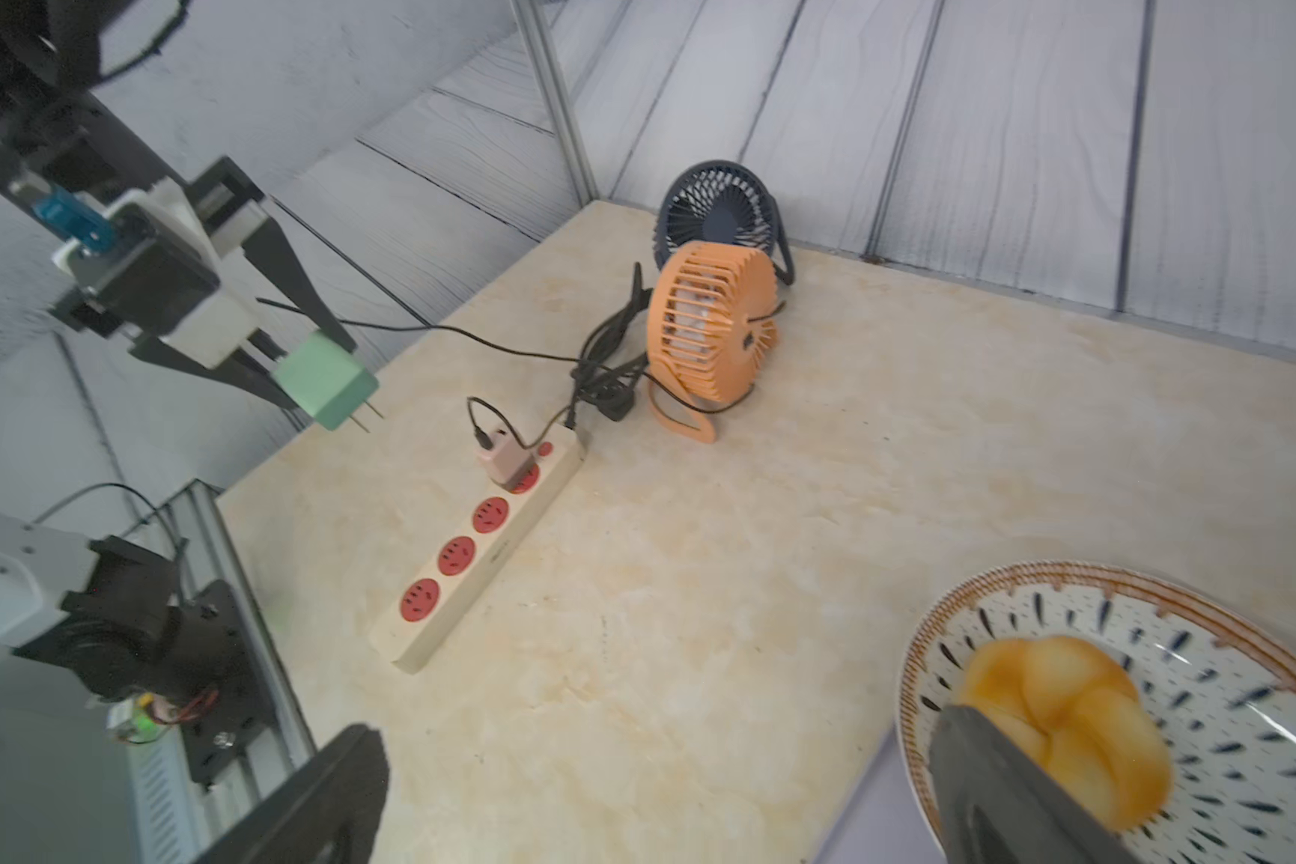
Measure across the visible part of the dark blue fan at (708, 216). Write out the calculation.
Real size ≈ 12.7 cm
Edges: (660, 210), (781, 226)
Apparent size = √((781 - 660)² + (226 - 210)²) = 122 px
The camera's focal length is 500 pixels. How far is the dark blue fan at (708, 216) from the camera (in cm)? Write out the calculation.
Distance = focal length · real size / apparent size = 500 · 12.7 / 122 = 52.0 cm
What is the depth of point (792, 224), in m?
0.635
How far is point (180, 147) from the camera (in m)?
0.531
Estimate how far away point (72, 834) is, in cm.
42.0
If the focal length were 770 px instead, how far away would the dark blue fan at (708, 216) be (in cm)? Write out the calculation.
Distance = focal length · real size / apparent size = 770 · 12.7 / 122 = 80.2 cm
